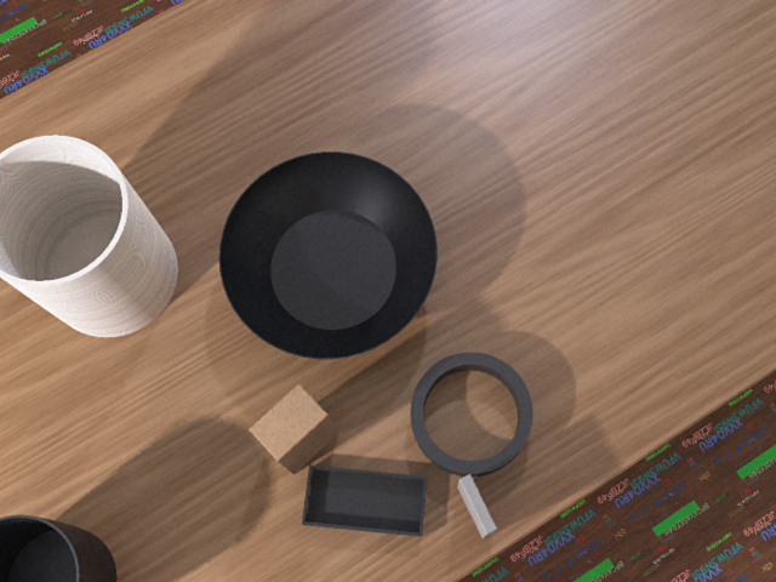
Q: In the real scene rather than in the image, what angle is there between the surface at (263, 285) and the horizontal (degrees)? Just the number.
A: 48
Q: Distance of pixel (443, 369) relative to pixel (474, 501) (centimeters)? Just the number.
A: 11.5
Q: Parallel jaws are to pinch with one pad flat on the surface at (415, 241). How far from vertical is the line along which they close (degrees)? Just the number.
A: 52
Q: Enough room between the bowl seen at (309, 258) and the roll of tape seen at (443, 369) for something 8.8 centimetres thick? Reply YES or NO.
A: NO
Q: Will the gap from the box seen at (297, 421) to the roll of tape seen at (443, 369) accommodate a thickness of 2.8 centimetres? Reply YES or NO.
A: YES
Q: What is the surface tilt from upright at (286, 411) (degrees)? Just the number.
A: 90
